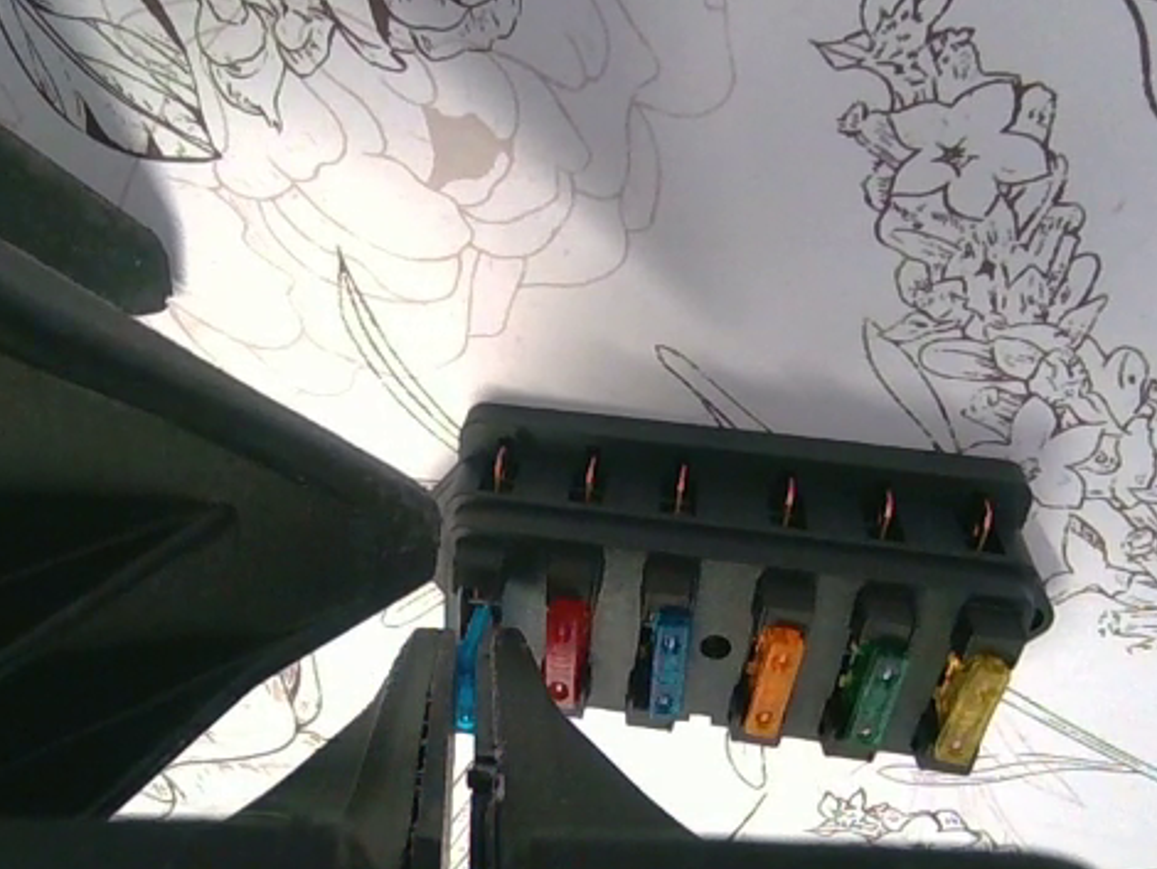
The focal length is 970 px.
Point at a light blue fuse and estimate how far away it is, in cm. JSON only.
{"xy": [673, 624], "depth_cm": 14.9}
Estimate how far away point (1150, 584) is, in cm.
16.8
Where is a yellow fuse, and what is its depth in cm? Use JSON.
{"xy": [973, 685], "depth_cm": 14.4}
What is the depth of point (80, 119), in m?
0.16
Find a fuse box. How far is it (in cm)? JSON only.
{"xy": [838, 594], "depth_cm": 14.9}
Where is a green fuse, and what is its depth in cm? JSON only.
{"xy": [875, 675], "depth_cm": 14.7}
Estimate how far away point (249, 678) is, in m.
0.11
